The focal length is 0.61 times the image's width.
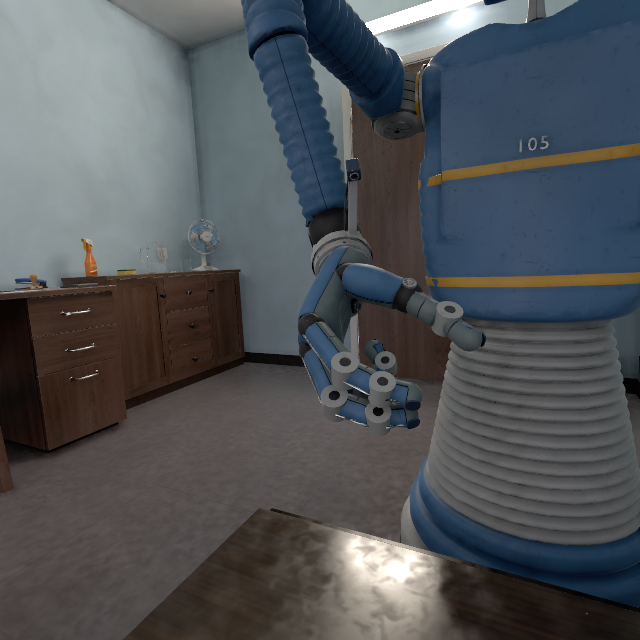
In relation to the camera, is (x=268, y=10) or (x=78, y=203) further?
(x=78, y=203)

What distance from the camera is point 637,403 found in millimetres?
2122

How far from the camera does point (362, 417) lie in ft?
1.270

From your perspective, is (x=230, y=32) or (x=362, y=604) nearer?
(x=362, y=604)

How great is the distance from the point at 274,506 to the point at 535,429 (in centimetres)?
92.0

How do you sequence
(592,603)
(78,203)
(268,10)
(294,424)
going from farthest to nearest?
(78,203) → (294,424) → (268,10) → (592,603)

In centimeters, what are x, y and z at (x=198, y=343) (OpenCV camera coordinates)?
(-87.4, 16.9, 287.9)

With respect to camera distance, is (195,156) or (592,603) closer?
(592,603)

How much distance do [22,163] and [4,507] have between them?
1.805 metres

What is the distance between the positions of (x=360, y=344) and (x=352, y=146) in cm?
135.2

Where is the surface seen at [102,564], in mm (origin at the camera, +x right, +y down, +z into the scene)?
(-612, 688, 1127)

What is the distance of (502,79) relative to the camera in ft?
2.525

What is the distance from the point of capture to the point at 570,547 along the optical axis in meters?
0.754

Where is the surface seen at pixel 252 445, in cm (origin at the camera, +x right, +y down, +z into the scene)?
(-31.0, 57.6, 183.7)

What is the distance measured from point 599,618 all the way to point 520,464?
0.378 meters

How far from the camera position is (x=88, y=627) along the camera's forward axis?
3.043 feet

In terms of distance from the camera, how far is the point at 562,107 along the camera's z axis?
73.5 cm

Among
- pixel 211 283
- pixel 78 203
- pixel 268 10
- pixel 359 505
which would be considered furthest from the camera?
pixel 211 283

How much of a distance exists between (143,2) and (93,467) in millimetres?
2932

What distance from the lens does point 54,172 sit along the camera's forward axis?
2372 millimetres

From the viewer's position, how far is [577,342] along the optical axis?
781 mm

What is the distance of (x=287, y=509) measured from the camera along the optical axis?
52.81 inches

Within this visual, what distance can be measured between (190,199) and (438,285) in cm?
296.4
